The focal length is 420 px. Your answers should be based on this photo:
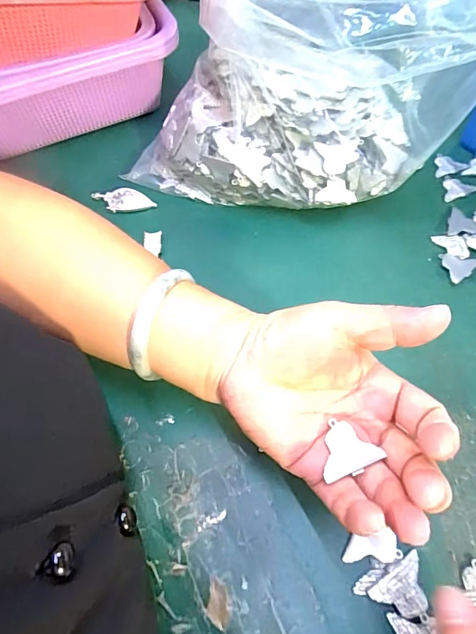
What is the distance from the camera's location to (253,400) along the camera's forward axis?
220 mm

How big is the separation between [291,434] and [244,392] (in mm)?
31

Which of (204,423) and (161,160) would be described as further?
(161,160)

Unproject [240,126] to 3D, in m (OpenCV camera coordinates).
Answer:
(0.002, -0.158, 0.328)

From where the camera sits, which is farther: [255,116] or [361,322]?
[255,116]

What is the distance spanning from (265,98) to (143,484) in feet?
0.973

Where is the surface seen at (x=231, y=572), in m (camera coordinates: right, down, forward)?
(-0.004, 0.140, 0.251)

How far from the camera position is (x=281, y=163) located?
0.328 metres

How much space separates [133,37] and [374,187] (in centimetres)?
25.3

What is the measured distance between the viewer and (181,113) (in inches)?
14.03

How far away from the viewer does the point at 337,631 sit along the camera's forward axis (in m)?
0.240

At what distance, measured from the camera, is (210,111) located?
13.49 inches

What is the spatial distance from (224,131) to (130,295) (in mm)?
180

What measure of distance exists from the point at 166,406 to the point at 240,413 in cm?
8.6

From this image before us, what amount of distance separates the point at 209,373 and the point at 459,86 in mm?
257

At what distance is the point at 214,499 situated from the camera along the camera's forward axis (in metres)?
0.268

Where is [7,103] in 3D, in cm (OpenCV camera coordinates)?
(-19.6, -18.2, 33.3)

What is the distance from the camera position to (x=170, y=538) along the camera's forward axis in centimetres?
25.8

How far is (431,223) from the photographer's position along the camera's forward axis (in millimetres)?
356

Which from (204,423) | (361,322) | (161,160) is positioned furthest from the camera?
(161,160)

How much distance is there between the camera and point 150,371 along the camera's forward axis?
0.243 metres

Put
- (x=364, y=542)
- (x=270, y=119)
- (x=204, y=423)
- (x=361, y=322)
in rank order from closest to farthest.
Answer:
(x=361, y=322) < (x=364, y=542) < (x=204, y=423) < (x=270, y=119)
